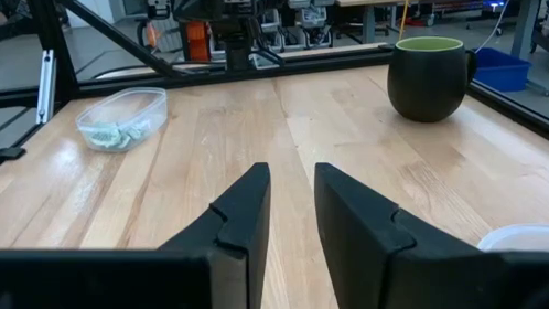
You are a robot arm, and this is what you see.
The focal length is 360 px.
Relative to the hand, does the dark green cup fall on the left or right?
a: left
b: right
b: right
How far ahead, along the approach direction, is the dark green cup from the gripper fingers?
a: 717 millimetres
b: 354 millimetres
b: 354 millimetres
